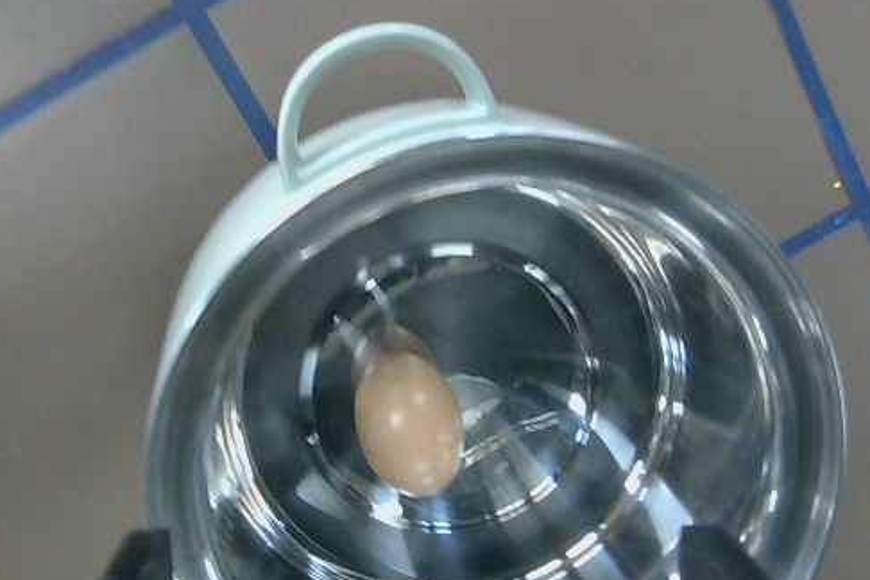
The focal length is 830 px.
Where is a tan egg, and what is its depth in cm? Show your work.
Position in the image: (409, 417)
Opposite edges: (391, 353), (426, 494)
Size in pixels = √((426 − 391)² + (494 − 353)²) = 145 px
Physical size ≈ 5.8 cm
Distance = focal length × physical size ÷ size in pixels = 830 × 5.8 ÷ 145 = 33.2 cm
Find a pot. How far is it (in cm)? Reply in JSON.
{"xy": [631, 346], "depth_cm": 35.8}
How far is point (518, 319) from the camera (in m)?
0.37
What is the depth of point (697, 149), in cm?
39.8
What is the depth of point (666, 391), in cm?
35.5
